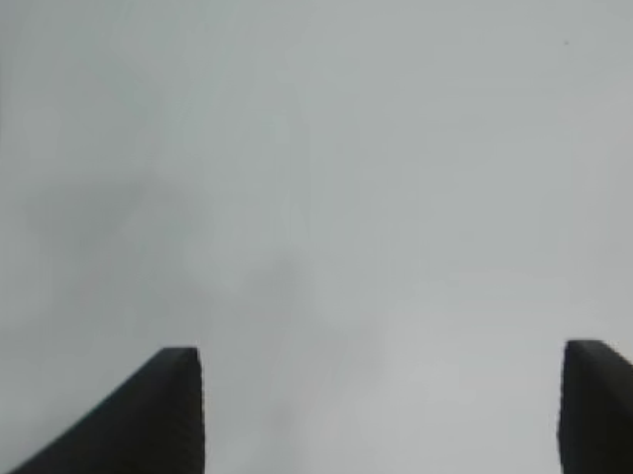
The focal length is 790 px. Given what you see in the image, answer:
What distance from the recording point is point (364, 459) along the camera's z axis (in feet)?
1.15

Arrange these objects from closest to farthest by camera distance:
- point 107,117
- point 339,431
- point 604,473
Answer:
point 604,473 < point 339,431 < point 107,117

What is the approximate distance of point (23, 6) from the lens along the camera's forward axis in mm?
570

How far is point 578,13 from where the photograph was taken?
1.714ft

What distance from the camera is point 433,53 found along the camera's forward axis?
1.676ft

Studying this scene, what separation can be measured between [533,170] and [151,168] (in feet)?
0.72

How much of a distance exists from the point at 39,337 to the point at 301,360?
0.424 feet

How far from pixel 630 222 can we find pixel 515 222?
0.201 ft

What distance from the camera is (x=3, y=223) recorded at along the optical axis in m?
0.45

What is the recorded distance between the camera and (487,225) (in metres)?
0.42

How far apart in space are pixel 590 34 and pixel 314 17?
0.19 meters

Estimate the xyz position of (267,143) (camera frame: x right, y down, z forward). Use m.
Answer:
(-0.029, -0.056, 0.472)

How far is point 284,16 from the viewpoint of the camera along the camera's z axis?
545 mm

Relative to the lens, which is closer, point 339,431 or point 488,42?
point 339,431

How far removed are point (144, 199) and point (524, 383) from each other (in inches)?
9.04

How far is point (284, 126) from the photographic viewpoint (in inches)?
18.88

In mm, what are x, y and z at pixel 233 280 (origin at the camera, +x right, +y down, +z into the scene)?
(-43, 23, 413)

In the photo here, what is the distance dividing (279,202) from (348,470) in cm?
15.8

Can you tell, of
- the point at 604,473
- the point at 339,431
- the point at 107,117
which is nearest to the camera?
the point at 604,473

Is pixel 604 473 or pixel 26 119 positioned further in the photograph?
pixel 26 119

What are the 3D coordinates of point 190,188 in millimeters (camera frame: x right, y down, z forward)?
(-72, -28, 454)

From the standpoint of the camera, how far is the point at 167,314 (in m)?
0.40
